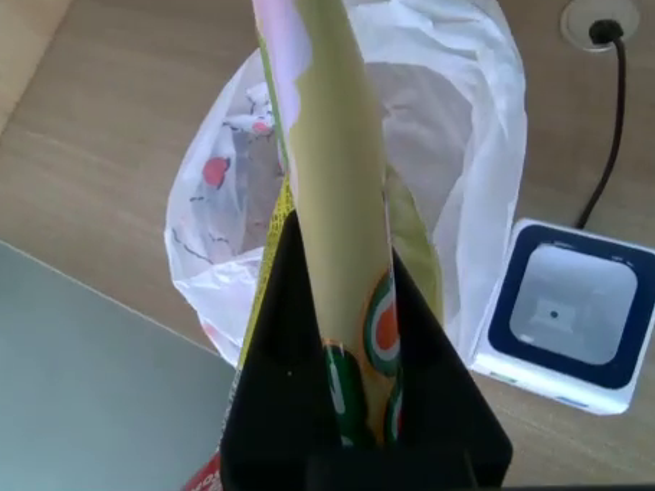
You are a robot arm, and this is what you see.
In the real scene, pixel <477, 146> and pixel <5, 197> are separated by 20.6 inches, point to point.
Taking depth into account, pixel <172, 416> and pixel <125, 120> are 33.9 inches apart.
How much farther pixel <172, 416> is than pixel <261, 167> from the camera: 28.5 inches.
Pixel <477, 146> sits 13.4 inches from the camera.
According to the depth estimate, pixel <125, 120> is 20.1 inches from the camera.
